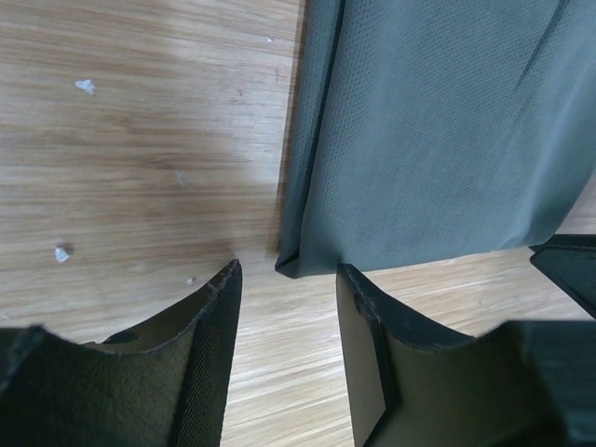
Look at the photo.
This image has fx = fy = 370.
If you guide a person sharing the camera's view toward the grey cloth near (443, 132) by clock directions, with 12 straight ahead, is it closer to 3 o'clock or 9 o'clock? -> 3 o'clock
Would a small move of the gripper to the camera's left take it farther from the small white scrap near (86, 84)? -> No
